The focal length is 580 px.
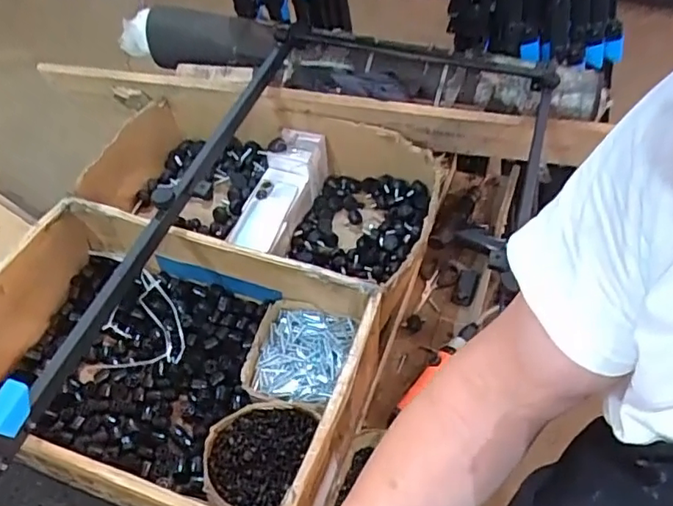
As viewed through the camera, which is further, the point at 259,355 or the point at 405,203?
the point at 405,203

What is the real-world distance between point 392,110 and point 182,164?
0.451 meters

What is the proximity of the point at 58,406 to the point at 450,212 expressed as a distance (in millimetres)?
724

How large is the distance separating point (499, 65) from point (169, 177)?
0.666m

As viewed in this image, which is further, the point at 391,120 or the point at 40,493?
the point at 391,120

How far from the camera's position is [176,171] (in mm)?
1175

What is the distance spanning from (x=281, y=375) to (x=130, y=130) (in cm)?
56.8

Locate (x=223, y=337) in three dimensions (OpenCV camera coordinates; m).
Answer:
(-0.173, 0.130, 0.886)

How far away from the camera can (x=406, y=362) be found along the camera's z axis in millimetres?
936

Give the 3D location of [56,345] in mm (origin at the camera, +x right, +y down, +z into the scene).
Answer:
(-440, 145, 904)

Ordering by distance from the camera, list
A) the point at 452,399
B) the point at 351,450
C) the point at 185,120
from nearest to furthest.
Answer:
the point at 452,399
the point at 351,450
the point at 185,120

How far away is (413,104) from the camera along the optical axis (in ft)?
3.294

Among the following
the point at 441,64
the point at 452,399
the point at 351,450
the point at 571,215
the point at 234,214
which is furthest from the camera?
the point at 234,214

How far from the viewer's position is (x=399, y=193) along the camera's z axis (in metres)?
1.043

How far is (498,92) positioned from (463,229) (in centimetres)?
24.2

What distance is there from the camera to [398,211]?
1039mm

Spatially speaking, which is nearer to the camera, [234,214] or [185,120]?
[234,214]

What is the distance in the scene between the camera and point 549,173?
1.058 m

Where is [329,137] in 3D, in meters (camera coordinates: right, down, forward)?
(-0.013, -0.221, 1.100)

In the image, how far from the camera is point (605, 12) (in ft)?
3.335

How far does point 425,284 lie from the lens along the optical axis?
3.418 feet

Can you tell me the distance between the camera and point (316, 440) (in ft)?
2.079

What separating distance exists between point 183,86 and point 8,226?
1.178 meters
